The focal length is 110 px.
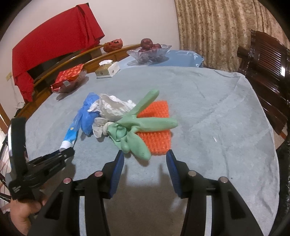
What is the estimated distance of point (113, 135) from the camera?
0.202 metres

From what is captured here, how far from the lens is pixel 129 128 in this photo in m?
0.197

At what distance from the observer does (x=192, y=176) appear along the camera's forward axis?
0.235 ft

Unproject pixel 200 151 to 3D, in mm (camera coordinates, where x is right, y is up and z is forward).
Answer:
(88, -45, 161)

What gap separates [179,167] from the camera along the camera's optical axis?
0.086m

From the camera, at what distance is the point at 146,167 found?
163mm

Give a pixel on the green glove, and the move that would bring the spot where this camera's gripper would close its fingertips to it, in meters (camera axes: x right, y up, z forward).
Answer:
(134,130), offset (-0.020, 0.025, 0.054)

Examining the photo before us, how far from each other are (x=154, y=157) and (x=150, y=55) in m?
0.529

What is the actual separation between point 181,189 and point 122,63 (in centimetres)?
82.6

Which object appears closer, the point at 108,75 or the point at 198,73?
the point at 198,73

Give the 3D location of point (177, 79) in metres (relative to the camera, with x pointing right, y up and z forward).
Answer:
(0.110, 0.153, 0.348)

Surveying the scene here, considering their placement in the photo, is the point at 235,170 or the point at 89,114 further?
the point at 89,114

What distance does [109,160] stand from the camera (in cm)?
18.3

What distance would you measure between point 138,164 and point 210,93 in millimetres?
259

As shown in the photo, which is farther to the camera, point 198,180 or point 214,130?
point 214,130

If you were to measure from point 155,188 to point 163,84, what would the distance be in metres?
0.297

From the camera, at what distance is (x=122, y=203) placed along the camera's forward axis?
12.6cm

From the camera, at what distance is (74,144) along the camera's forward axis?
0.228 m
